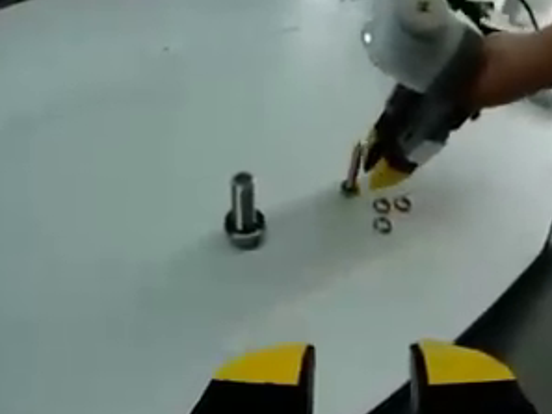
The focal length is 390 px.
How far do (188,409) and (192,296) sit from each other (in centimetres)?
9.4

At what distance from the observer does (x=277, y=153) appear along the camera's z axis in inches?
17.23

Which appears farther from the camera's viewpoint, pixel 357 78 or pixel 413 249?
pixel 357 78

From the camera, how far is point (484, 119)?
1.711ft

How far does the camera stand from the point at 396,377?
265 millimetres

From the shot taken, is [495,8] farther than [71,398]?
Yes

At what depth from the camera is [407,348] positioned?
0.28 m

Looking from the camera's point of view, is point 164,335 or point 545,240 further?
point 545,240

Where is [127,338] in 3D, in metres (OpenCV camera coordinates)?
(-0.119, 0.102, 0.281)

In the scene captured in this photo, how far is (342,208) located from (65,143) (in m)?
0.34

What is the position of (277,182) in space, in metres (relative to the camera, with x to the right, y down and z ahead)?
(0.002, -0.025, 0.405)

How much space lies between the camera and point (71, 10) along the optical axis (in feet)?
2.54

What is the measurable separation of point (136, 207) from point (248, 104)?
0.695 ft

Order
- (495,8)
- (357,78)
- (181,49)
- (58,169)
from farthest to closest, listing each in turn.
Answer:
(495,8)
(181,49)
(357,78)
(58,169)

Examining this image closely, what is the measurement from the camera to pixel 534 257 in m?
0.34

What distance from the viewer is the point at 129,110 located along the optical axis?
19.14 inches

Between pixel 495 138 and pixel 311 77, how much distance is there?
28.7cm

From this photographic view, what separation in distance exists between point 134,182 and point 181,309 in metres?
0.16

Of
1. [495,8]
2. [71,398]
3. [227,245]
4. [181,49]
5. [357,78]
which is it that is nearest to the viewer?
[71,398]

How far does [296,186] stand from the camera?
40.2 centimetres

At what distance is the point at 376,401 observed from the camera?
9.90 inches

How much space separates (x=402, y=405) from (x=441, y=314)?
85mm

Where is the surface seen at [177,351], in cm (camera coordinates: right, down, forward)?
(-7.7, 10.8, 27.7)
